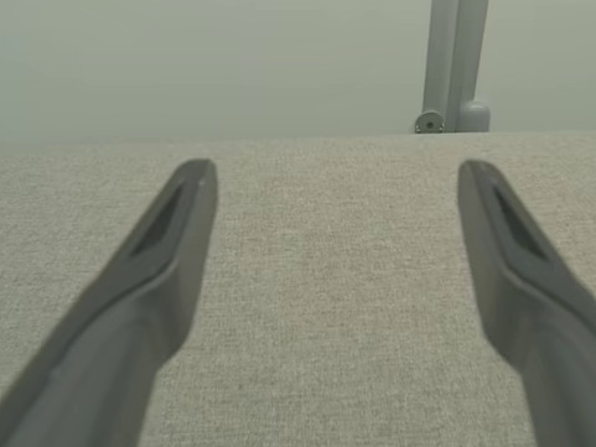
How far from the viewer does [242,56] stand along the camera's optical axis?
0.684 meters

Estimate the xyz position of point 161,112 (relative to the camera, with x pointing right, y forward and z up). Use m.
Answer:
(-0.162, 0.722, 0.136)

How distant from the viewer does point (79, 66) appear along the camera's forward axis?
685mm

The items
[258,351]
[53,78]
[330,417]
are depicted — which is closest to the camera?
[330,417]

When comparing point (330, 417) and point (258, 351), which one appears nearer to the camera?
point (330, 417)

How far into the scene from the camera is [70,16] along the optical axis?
649 millimetres

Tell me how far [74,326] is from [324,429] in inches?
7.23

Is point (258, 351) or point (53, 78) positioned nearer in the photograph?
point (258, 351)

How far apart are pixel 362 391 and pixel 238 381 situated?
5.1 cm

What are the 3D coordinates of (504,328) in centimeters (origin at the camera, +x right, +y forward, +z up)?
(2.9, 8.6, -1.5)

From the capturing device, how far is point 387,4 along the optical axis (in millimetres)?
652

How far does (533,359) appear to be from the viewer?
8.0 cm

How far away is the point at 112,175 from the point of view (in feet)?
1.296

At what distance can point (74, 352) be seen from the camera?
7.1 cm

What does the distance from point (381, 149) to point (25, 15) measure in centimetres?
45.6

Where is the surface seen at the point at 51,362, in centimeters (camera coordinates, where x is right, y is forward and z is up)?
(-2.7, 7.0, -1.5)

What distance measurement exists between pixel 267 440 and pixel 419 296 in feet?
0.327

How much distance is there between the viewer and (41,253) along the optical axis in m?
0.330

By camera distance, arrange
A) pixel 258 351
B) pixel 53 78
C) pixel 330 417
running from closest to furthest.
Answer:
1. pixel 330 417
2. pixel 258 351
3. pixel 53 78

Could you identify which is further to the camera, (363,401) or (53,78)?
(53,78)

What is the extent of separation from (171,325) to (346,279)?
22.4cm

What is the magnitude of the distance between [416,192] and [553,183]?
0.285 feet

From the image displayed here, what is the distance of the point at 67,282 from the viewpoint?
309 mm
